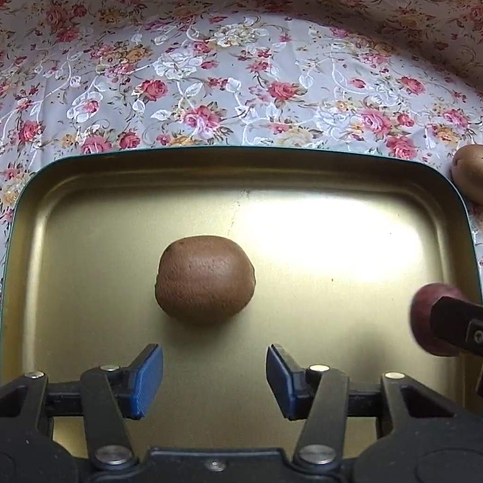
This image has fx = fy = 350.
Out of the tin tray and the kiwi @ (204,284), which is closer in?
kiwi
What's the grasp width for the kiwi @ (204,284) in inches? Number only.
2.1
